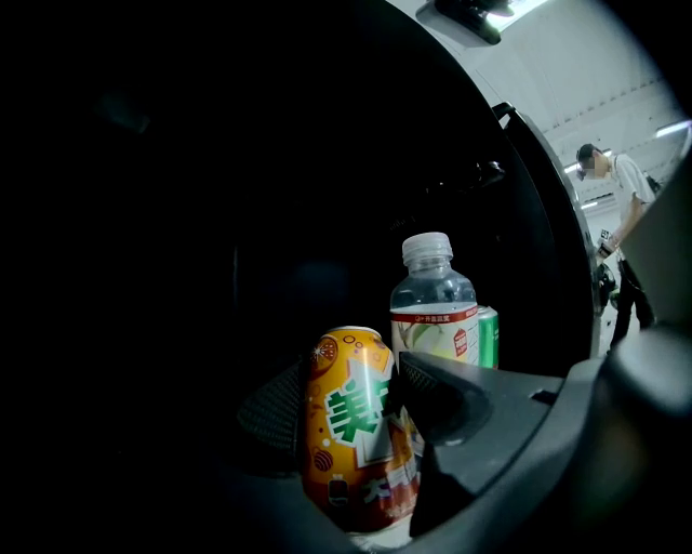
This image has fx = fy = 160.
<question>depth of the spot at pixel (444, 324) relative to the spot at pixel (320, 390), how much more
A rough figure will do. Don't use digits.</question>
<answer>Two centimetres</answer>
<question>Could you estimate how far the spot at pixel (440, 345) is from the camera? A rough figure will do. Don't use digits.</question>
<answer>Ten centimetres</answer>
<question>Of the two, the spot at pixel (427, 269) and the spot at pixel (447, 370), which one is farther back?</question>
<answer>The spot at pixel (427, 269)</answer>
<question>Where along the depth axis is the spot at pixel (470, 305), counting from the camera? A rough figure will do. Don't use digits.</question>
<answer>Eleven centimetres</answer>
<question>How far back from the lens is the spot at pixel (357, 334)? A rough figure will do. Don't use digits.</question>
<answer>Ten centimetres</answer>
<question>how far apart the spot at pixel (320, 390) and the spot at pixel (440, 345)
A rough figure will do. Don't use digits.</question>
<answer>Eight centimetres</answer>
